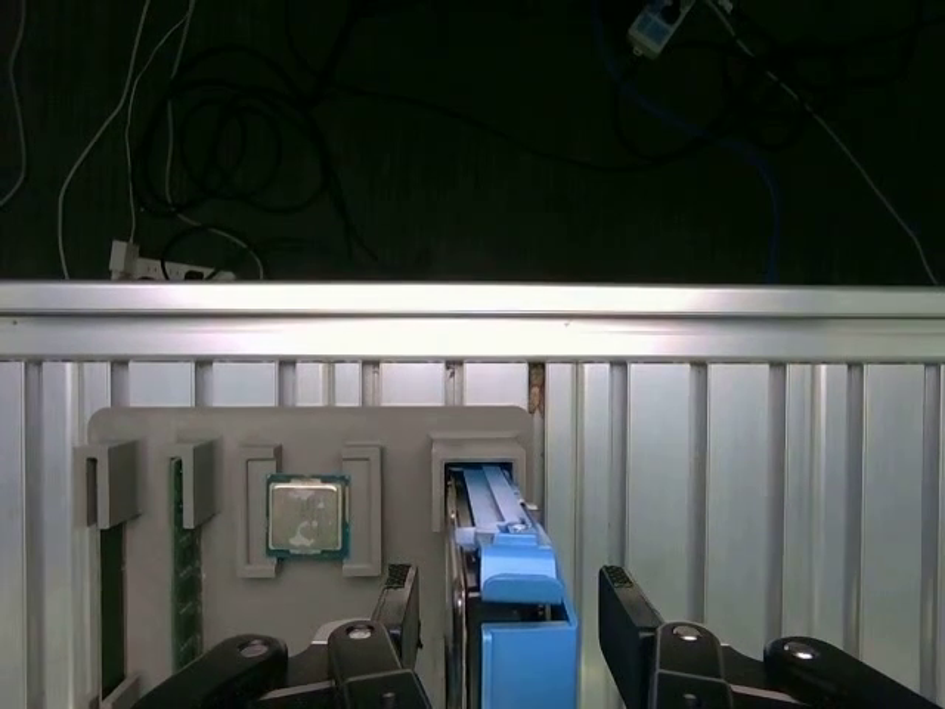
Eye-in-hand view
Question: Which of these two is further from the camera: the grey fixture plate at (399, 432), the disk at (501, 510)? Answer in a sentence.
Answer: Comparing the disk at (501, 510) and the grey fixture plate at (399, 432), the more distant object is the grey fixture plate.

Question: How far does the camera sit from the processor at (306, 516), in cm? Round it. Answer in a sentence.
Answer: The processor at (306, 516) appears at a camera distance of 26 centimeters.

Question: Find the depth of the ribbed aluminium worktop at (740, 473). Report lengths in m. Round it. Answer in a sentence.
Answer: The depth of the ribbed aluminium worktop at (740, 473) is 0.29 meters.

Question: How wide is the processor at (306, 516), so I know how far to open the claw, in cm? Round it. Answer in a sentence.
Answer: The processor at (306, 516) is approximately 4 centimeters in width.

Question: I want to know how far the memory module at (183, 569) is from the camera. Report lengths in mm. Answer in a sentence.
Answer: The z-distance from the camera to the memory module at (183, 569) is 251 millimeters.

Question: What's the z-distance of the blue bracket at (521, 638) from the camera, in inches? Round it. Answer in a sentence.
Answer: The blue bracket at (521, 638) appears at a camera distance of 5 inches.

